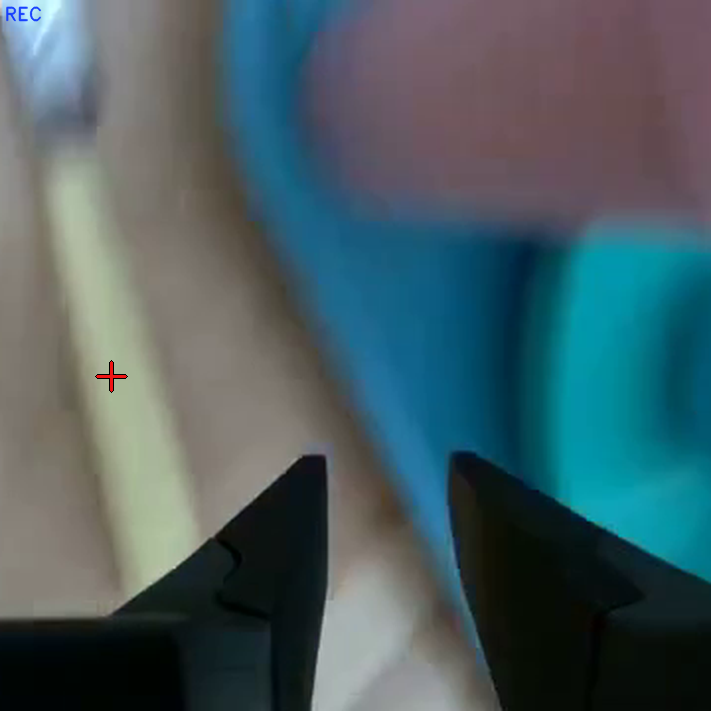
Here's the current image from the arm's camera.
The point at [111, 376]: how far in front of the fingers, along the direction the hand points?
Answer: 4.9 centimetres
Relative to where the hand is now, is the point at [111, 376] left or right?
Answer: left
